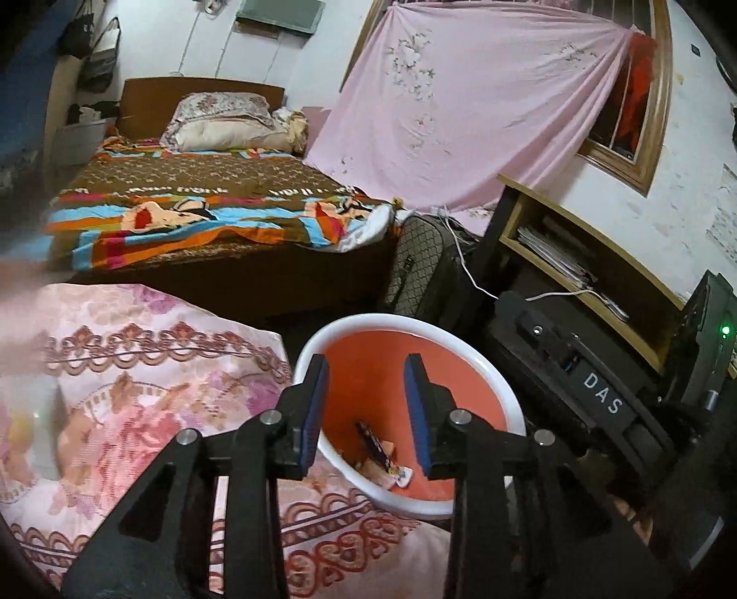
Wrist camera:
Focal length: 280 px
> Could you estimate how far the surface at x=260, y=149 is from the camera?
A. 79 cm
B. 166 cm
B. 166 cm
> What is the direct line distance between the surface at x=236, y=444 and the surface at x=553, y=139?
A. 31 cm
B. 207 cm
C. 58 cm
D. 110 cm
D. 110 cm
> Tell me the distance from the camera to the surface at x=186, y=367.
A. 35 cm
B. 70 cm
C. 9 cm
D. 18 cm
D. 18 cm
